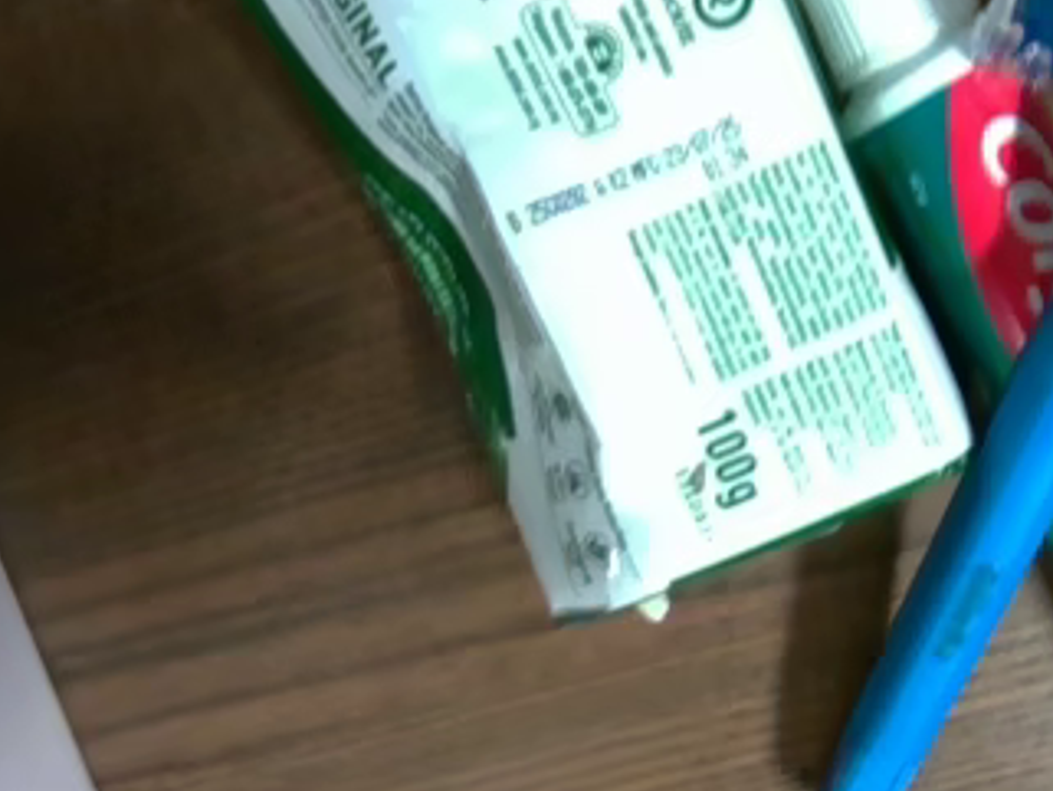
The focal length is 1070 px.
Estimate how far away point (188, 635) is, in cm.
16.8
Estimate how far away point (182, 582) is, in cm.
16.6
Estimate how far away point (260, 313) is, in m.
0.154
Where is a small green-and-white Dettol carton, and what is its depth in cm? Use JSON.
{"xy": [562, 83], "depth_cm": 11.4}
